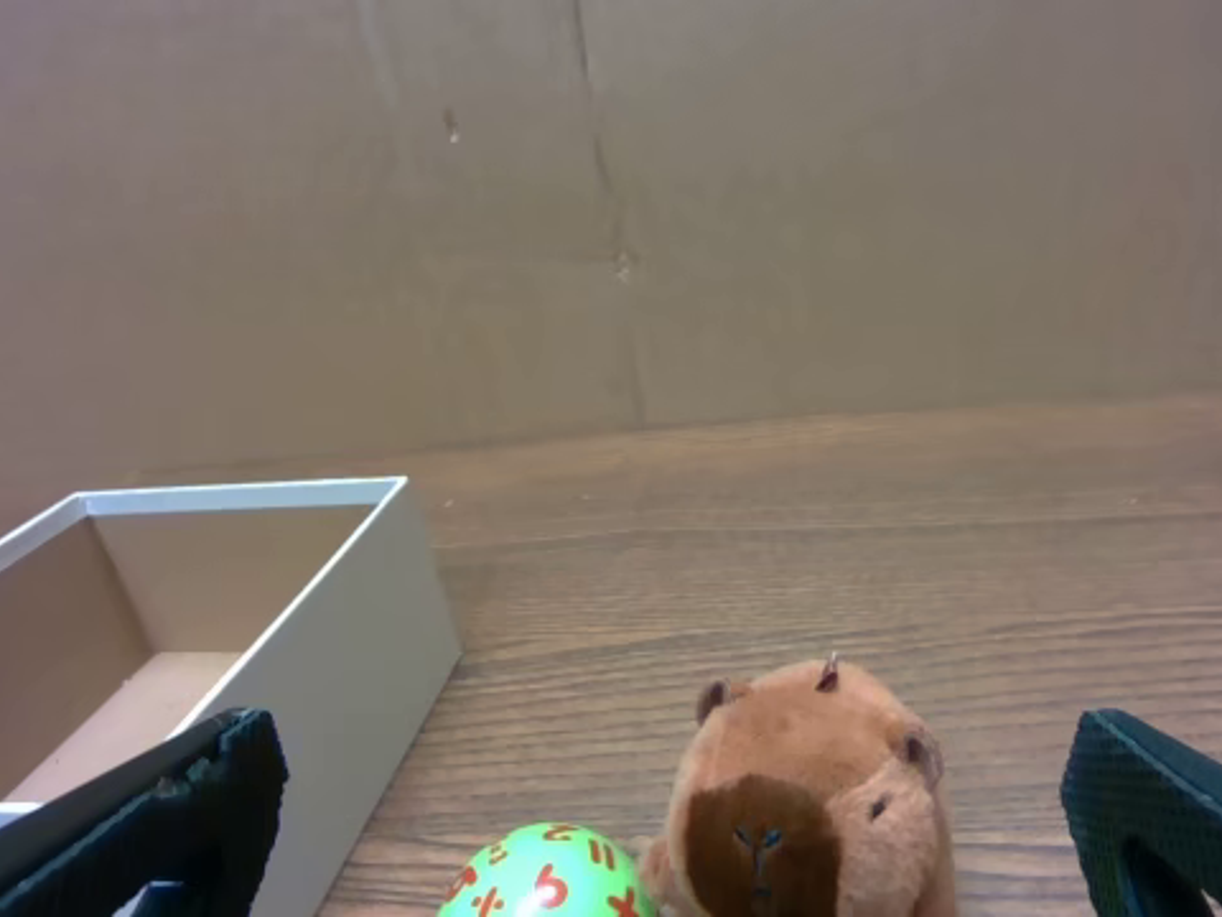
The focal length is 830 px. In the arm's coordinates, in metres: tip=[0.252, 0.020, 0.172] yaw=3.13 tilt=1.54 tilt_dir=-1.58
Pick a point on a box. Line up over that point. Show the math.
Box: at (179, 602)
Spot straight below the gripper: below the picture
Error right in the picture ≈ -0.281 m
Error up in the picture ≈ 0.284 m
Picture right, in the arm's axes = (cos(yaw), sin(yaw)) = (cos(3.13), sin(3.13)) = (-1.000, 0.012)
Picture up, in the arm's axes = (-sin(yaw), cos(yaw)) = (-0.012, -1.000)
Move = error right · picture right + error up · picture up = -0.281 · (-1.000, 0.012) + 0.284 · (-0.012, -1.000) = (0.278, -0.287) m
Goal = tip + move = (0.252, 0.020) + (0.278, -0.287) = (0.530, -0.267) m
Distance to move = √(0.278² + (-0.287)²) = 0.400 m
Lined up to begin with (within 0.02 m)? 0.400 ≥ 0.02, so no
